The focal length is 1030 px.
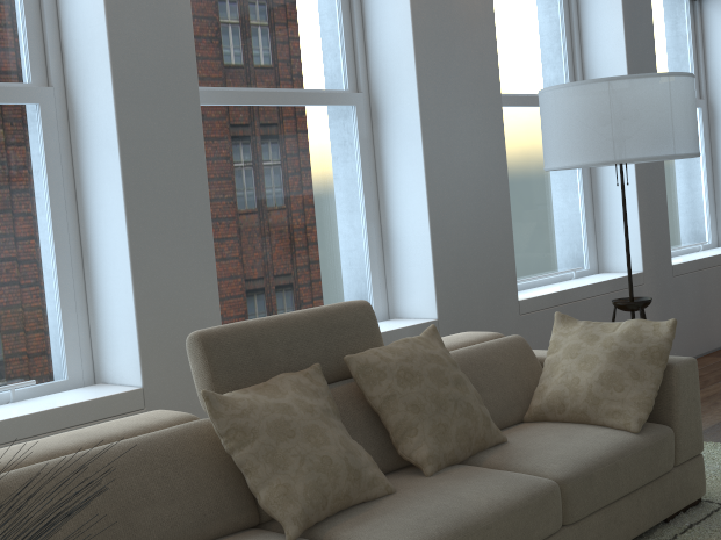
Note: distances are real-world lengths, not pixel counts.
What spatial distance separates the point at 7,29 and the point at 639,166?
416cm

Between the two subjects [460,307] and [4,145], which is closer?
[4,145]

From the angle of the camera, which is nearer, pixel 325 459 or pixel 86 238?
pixel 325 459

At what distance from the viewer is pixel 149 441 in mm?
2934

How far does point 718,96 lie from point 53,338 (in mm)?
5903

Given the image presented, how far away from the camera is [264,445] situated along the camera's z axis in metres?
2.97

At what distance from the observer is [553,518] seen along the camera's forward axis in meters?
3.21

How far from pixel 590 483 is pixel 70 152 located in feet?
7.59

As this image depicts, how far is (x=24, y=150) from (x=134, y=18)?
65 cm

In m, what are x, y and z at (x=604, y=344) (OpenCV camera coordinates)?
(0.93, 0.28, 3.94)

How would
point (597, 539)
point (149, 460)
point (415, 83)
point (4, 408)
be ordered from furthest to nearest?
point (415, 83)
point (4, 408)
point (597, 539)
point (149, 460)

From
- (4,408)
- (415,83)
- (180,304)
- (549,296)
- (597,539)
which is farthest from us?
(549,296)

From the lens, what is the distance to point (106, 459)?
282 cm

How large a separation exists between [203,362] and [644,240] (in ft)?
13.8

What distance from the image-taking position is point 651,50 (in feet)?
22.2

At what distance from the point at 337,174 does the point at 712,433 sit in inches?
88.6

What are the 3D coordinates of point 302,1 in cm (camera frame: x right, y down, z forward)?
(-28, -131, 501)

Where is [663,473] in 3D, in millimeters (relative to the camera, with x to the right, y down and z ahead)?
(1094, 733, 3727)

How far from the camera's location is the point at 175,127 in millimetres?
4003

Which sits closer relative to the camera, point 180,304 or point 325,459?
point 325,459

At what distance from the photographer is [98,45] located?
384cm

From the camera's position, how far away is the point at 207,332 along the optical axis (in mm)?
3213

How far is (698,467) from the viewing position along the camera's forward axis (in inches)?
155
